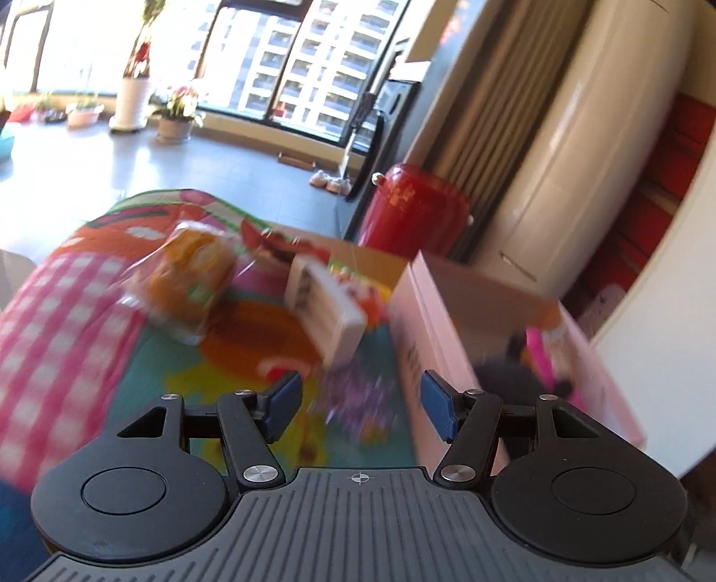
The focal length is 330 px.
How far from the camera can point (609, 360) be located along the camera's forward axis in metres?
0.643

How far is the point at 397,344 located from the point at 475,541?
0.745ft

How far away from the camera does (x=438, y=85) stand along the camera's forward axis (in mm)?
849

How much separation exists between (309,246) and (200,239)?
0.083 metres

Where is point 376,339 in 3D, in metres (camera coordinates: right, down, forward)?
(0.015, 0.036, 0.272)

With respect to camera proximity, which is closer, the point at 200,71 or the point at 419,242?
the point at 419,242

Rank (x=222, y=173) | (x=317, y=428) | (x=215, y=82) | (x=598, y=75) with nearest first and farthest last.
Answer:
1. (x=317, y=428)
2. (x=598, y=75)
3. (x=222, y=173)
4. (x=215, y=82)

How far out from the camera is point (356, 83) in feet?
7.363

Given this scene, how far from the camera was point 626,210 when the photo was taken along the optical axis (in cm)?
80.9

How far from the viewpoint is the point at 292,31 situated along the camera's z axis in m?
1.912

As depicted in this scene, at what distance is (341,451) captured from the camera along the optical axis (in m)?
0.181

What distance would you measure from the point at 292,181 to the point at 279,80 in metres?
0.946

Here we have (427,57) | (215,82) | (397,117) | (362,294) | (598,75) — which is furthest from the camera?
(215,82)

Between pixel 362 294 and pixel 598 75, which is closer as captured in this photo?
pixel 362 294

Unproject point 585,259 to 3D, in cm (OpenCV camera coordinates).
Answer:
(67.4, -10.4, 82.6)

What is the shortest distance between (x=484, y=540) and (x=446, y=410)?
0.205ft

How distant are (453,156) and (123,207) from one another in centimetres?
89.3

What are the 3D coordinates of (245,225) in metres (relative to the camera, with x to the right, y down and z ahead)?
(-0.092, -0.057, 0.260)

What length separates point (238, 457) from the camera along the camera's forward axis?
0.213 ft

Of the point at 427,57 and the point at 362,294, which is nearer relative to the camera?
the point at 362,294

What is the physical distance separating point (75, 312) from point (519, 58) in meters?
1.120

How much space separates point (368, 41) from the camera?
2.028 metres

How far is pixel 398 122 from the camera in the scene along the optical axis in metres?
1.202
